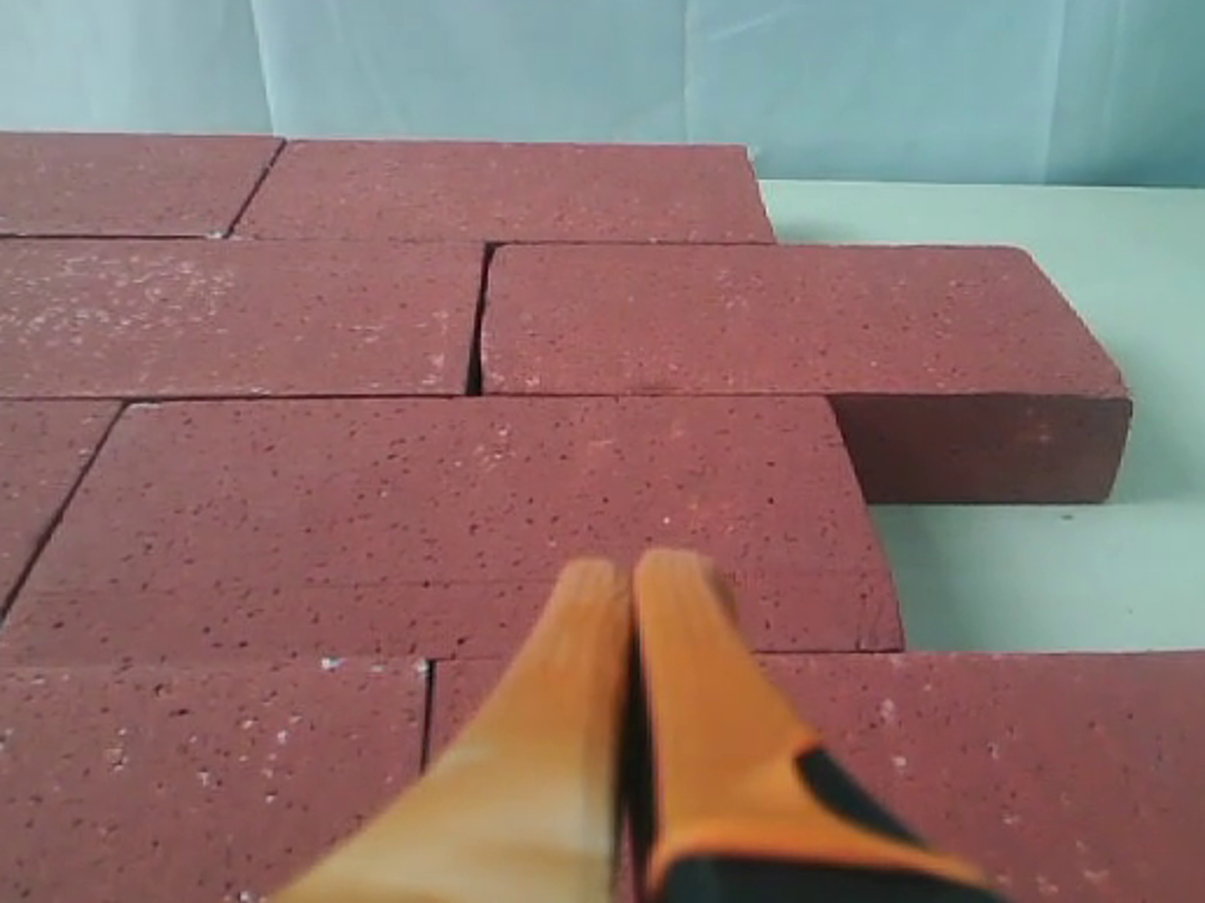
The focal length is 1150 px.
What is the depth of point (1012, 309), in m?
0.461
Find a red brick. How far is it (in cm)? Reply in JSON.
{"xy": [332, 187], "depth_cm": 54.4}
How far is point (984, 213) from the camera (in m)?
0.657
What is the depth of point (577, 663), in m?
0.092
